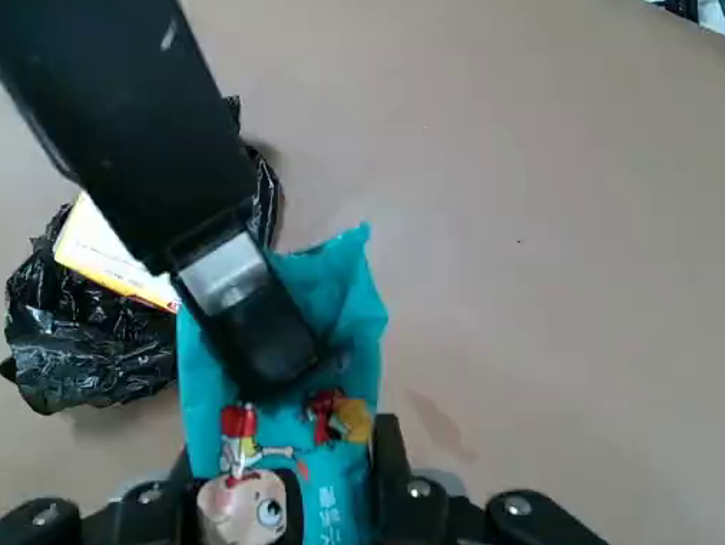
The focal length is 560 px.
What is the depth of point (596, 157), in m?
0.56
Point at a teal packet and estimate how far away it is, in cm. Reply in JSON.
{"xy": [281, 465], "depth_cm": 12.7}
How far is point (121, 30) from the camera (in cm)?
10.0
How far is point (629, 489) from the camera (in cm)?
45.0
